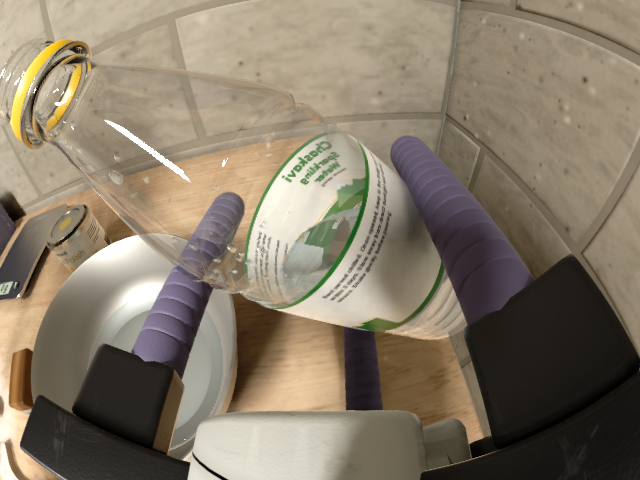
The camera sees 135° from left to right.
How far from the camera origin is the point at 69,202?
0.39 meters

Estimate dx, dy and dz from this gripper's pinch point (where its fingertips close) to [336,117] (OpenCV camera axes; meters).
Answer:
(0.023, -0.199, 0.294)

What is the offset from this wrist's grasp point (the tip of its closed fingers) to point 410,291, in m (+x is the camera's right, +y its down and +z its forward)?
(0.024, 0.029, -0.057)

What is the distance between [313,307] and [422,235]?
1.61 inches

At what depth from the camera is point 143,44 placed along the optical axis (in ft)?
0.89

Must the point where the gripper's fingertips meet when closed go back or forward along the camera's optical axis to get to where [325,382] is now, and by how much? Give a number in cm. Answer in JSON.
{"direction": "forward", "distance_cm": 4.5}

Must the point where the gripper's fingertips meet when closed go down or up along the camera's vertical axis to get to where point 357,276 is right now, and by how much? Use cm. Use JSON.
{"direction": "down", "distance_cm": 2.2}

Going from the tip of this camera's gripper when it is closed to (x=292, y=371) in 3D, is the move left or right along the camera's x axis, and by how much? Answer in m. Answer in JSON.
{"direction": "left", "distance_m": 0.026}

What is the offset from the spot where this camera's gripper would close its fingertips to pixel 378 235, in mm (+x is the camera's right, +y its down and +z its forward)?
(10, 11, -72)

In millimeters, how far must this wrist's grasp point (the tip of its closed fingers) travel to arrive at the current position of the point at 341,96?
349

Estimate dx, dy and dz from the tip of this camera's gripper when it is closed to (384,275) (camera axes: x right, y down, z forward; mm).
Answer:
(13, 22, -66)

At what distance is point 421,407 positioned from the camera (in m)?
0.17

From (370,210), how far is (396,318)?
0.148 feet

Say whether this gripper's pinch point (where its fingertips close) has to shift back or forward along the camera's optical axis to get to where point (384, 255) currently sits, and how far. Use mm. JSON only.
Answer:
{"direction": "back", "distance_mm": 69}

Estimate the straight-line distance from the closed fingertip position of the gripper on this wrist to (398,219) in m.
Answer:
0.07

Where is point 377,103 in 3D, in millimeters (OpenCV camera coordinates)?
(100, -236, 422)

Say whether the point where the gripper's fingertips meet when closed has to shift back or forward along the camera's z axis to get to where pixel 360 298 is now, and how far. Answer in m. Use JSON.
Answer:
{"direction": "back", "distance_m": 0.065}

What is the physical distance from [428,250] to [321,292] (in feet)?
0.13

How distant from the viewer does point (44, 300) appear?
0.768ft

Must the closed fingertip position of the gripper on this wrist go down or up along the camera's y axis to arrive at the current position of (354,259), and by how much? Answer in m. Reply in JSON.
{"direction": "down", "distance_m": 0.017}
